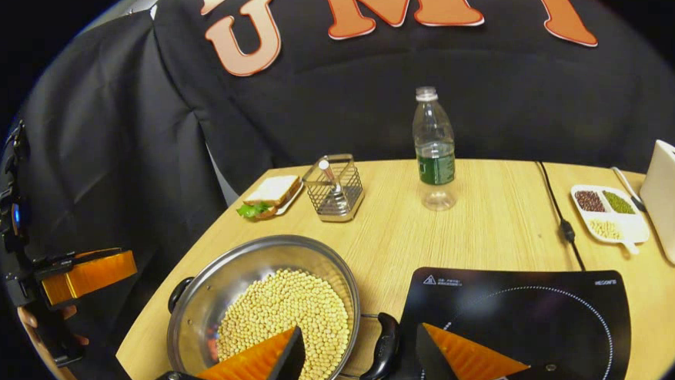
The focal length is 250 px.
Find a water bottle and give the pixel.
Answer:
[434,148]

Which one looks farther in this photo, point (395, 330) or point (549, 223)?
point (549, 223)

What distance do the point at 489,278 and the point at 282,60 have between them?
27.47 inches

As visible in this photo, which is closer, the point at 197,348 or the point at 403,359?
the point at 403,359

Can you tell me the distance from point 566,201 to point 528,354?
334 millimetres

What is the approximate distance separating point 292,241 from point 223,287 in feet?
0.475

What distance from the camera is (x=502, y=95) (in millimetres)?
433

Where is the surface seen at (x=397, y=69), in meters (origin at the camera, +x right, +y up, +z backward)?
(0.130, 0.320, -0.502)

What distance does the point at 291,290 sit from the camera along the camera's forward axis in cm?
31.2

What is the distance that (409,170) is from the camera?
0.578 m

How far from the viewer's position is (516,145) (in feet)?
1.623

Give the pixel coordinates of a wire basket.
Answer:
(333, 188)

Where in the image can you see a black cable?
(563, 223)

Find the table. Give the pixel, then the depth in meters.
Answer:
(499,225), 0.338 meters

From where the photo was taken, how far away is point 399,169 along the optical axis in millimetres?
595

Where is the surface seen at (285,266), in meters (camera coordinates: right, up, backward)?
(-0.079, -0.126, -0.348)

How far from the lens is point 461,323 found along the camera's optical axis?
0.635ft

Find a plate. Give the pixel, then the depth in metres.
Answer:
(289, 202), 0.561 metres

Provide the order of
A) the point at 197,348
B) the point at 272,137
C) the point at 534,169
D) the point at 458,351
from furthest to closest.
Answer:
the point at 272,137
the point at 534,169
the point at 197,348
the point at 458,351

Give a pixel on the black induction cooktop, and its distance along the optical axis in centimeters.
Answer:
[522, 310], 17.9 centimeters

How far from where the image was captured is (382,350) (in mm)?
184

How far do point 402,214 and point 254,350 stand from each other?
383 mm

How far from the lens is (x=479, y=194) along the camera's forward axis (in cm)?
42.2
